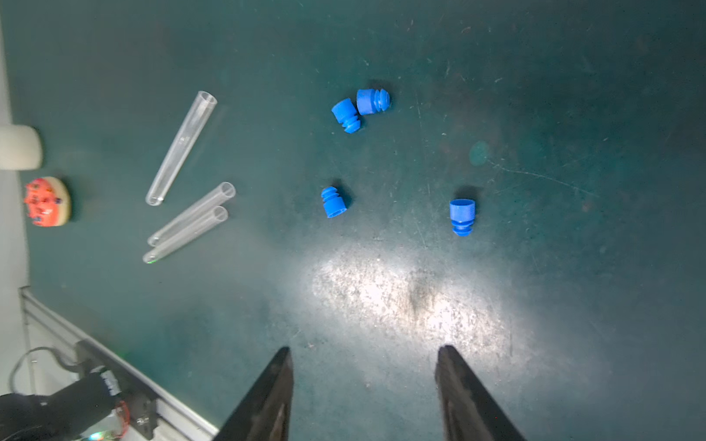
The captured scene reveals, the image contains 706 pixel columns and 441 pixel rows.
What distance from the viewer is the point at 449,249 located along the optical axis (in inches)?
8.09

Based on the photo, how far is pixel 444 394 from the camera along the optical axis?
9.1 centimetres

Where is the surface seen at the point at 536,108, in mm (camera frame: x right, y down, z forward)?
(109, -63, 167)

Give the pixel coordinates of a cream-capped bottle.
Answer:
(0, 147)

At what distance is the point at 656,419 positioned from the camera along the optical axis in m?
0.169

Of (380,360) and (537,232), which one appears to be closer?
(537,232)

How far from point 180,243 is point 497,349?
1.101 feet

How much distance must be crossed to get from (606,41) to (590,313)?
14.4cm

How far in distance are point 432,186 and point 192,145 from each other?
10.11 inches

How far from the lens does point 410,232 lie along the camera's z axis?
0.216m

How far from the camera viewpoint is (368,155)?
221 mm

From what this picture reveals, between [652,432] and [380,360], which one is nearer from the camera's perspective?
[652,432]

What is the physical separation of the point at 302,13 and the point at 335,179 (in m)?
0.127

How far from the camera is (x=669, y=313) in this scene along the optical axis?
157 mm

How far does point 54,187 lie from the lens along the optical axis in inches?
17.08

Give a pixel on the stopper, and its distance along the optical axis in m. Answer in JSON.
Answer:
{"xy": [462, 215], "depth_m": 0.187}

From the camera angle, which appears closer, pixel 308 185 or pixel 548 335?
pixel 548 335

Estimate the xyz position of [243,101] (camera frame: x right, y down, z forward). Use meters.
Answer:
(-0.101, -0.104, 0.269)

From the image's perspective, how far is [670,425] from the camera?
166mm
